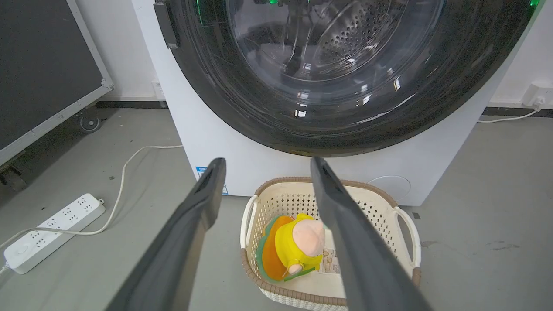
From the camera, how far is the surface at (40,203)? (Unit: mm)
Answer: 655
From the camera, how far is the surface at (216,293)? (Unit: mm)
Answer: 454
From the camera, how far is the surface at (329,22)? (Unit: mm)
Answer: 333
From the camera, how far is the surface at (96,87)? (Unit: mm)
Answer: 911
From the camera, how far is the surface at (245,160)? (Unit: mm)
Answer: 508
